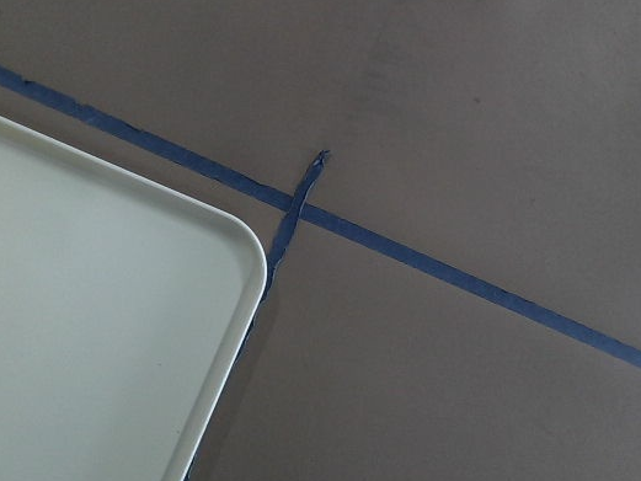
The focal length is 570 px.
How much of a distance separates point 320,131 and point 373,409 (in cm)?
16.6

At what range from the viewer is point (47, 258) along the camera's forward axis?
31.0 centimetres

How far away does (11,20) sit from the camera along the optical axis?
0.326 metres

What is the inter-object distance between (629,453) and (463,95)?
245 mm

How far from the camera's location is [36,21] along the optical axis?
12.89 inches

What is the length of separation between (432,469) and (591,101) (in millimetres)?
254

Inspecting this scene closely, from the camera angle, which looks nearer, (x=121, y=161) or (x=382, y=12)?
(x=121, y=161)

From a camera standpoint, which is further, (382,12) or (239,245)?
(382,12)

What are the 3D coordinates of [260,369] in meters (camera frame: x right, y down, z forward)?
(-0.034, 0.073, 0.321)

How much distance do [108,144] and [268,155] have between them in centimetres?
9.0

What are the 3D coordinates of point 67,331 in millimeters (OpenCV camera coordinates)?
(-135, 49, 307)

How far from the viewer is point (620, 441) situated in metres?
0.347

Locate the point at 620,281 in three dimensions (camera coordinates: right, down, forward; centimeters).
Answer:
(19.1, 2.6, 36.1)

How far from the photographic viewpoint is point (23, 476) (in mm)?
294

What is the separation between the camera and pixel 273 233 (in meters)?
0.332

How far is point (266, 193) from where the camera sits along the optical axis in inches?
13.17

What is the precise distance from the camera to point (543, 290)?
1.155 ft

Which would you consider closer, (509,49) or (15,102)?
(15,102)

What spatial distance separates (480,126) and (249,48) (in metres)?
0.150

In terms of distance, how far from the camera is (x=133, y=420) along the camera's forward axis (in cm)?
30.5

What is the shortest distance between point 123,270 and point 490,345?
0.712 ft
